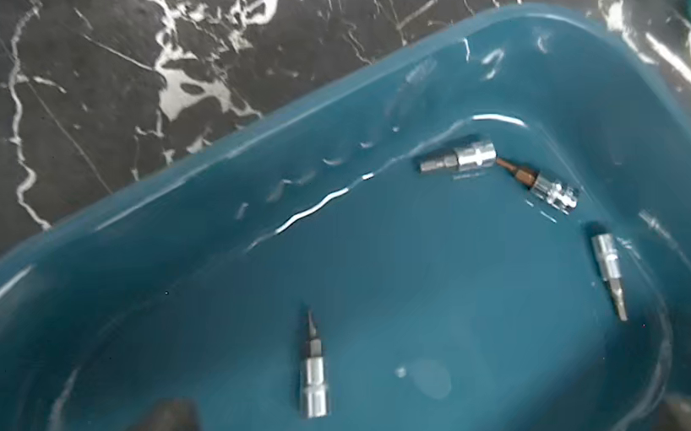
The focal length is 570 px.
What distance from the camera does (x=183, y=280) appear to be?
0.225 m

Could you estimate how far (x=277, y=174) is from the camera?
0.206m

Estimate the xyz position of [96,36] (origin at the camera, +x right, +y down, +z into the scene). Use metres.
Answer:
(-0.103, -0.073, 0.250)

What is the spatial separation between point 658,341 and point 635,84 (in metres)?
0.105

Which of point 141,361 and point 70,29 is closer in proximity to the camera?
point 141,361

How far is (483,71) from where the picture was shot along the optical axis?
21.9 cm

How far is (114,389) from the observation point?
8.51 inches

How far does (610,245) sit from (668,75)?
10.5 cm

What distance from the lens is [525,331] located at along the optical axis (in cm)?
23.3

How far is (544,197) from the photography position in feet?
0.799

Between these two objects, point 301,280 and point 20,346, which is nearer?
point 20,346

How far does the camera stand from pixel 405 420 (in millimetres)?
221

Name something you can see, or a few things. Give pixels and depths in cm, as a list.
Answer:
- storage box (165,228): 19.4 cm

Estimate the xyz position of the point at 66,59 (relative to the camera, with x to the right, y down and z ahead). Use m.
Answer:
(-0.113, -0.063, 0.246)

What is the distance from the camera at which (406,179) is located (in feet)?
0.792

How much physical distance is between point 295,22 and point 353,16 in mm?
28

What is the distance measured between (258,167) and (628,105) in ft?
0.472

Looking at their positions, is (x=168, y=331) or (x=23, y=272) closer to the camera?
(x=23, y=272)
